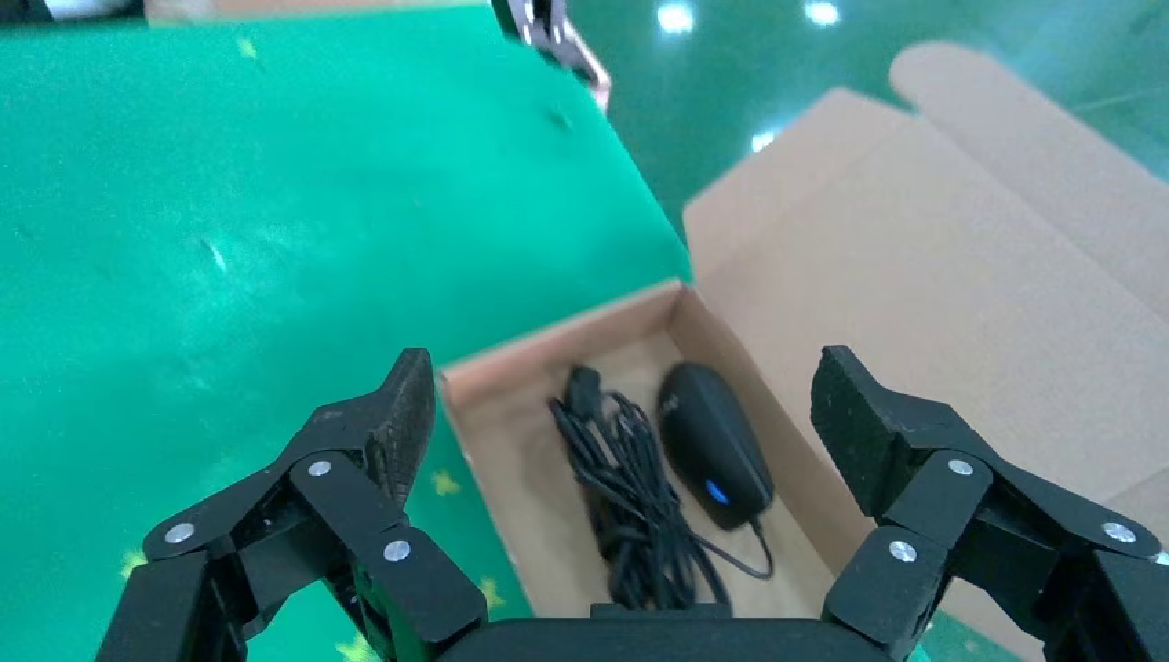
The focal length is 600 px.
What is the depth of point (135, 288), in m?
0.387
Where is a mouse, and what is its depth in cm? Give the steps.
Pixel: (714, 446)
Opposite edges: (672, 369), (749, 522)
Apparent size = sqrt((749 - 672)^2 + (522 - 369)^2) = 171 px
Actual size ≈ 10.2 cm
Depth = focal length * actual size / apparent size = 600 * 10.2 / 171 = 35.8 cm
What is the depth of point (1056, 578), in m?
0.091
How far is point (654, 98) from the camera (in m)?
1.347
